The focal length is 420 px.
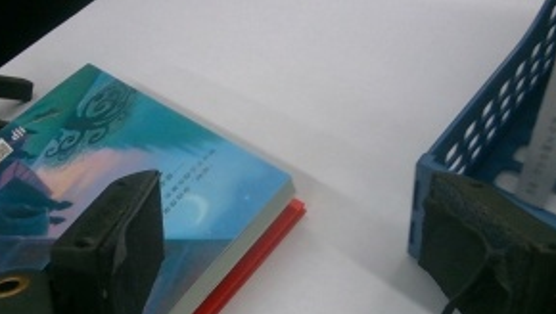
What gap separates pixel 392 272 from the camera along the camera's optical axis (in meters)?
0.24

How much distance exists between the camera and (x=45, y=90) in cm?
43.8

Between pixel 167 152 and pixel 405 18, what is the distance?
0.806 feet

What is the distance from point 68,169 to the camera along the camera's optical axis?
0.29 metres

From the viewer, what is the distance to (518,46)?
0.682ft

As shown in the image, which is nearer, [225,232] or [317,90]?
[225,232]

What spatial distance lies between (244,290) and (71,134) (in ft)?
0.58

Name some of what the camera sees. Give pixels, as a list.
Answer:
- teal book [115,169]

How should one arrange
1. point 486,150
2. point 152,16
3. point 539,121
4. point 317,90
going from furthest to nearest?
point 152,16, point 317,90, point 486,150, point 539,121

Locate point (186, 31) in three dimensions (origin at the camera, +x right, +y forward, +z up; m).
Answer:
(-0.098, 0.445, 0.134)

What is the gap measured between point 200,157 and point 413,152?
14.5 centimetres

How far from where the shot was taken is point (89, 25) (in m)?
0.50

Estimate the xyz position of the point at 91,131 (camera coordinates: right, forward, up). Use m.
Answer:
(-0.140, 0.305, 0.019)

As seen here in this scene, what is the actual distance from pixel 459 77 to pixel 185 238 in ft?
0.78

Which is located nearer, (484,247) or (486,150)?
(484,247)

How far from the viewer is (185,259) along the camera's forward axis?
0.22 meters

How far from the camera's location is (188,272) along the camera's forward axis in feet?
0.72

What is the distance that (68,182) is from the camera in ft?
0.91
